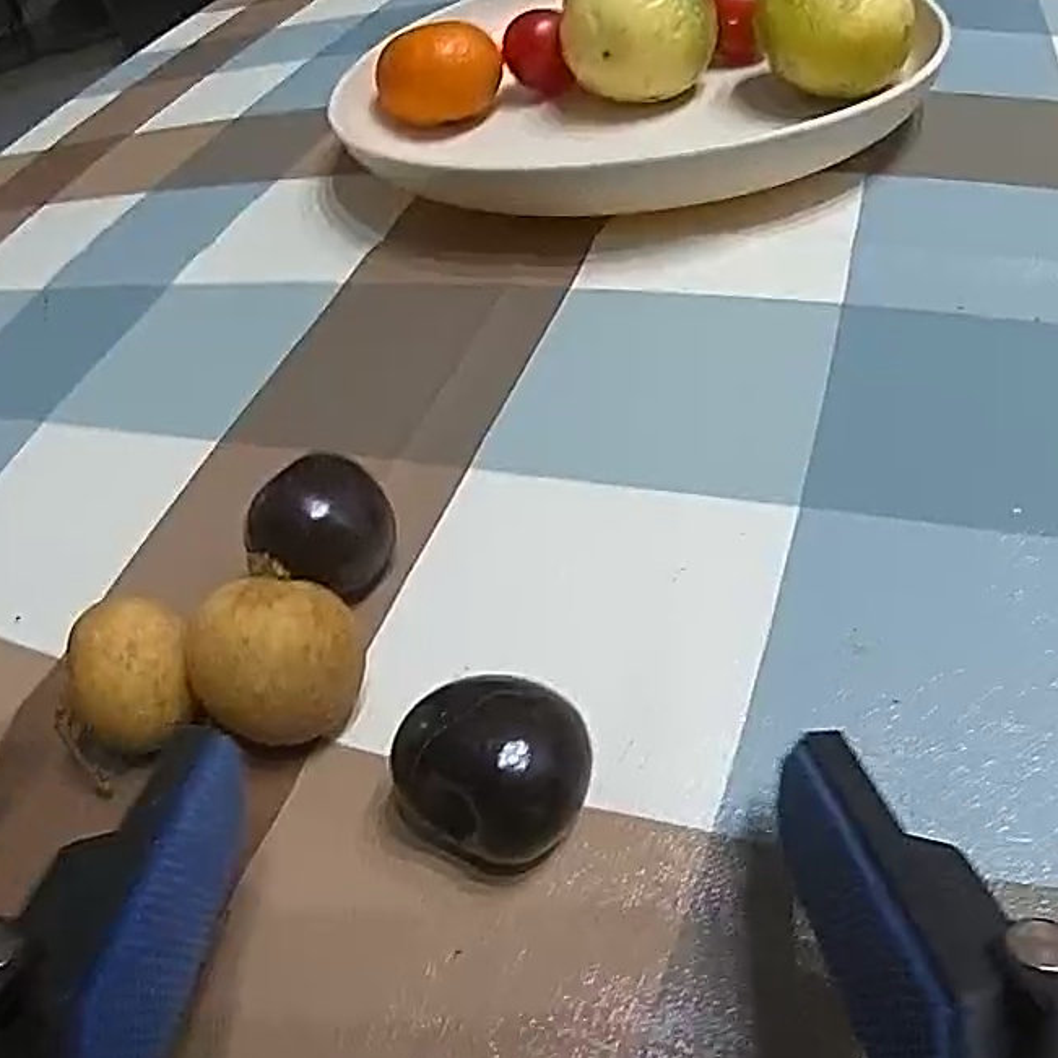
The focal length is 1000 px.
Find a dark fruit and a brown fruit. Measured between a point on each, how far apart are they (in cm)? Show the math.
Dark fruit: pixel (491, 766), depth ≈ 12.5 cm
Brown fruit: pixel (275, 649), depth ≈ 14.4 cm
Gap in the image plane ≈ 3.4 cm
Depth gap = 14.4 - 12.5 = 1.9 cm
Total distance = √(gap in the image plane² + depth gap²) = √(3.4² + 1.9²) = 3.9 cm
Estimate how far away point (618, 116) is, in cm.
29.8
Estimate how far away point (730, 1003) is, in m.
0.115
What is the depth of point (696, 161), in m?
0.220
